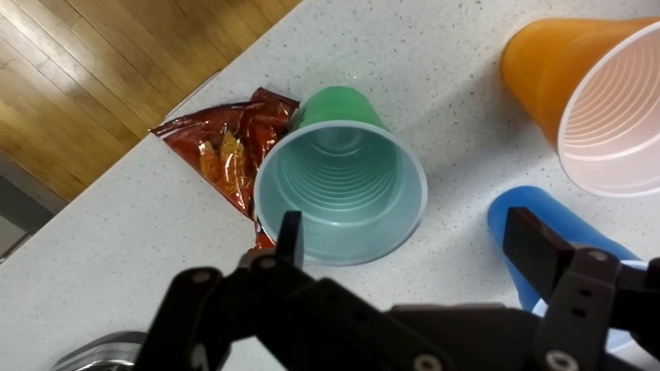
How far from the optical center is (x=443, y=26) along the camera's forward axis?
26.1cm

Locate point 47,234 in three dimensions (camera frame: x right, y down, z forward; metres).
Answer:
(-0.269, 0.046, 0.357)

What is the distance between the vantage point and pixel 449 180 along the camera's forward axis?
0.32 m

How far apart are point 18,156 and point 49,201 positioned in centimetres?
18.0

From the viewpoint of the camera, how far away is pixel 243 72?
27.7 cm

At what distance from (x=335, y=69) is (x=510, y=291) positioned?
0.29 m

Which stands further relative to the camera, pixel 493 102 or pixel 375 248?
pixel 493 102

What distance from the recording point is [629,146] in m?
0.23

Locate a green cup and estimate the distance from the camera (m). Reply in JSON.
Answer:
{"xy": [340, 190], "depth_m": 0.257}

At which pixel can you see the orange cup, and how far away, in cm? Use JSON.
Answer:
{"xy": [598, 103], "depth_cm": 25.2}

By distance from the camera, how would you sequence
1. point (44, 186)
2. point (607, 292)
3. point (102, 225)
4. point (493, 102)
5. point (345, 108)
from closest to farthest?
point (607, 292)
point (345, 108)
point (493, 102)
point (102, 225)
point (44, 186)

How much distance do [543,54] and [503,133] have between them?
0.09m

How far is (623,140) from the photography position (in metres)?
0.23

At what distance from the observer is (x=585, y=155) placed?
0.23m

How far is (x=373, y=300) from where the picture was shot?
0.39 m

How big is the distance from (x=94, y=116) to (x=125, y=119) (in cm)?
10.3

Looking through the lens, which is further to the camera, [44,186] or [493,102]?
[44,186]

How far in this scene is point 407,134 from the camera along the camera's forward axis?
0.30 metres

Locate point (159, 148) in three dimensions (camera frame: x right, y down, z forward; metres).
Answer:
(-0.142, -0.030, 0.309)

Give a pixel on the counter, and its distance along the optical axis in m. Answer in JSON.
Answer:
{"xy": [169, 231], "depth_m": 0.352}

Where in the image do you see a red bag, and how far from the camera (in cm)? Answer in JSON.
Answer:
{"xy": [227, 149], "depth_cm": 25.8}
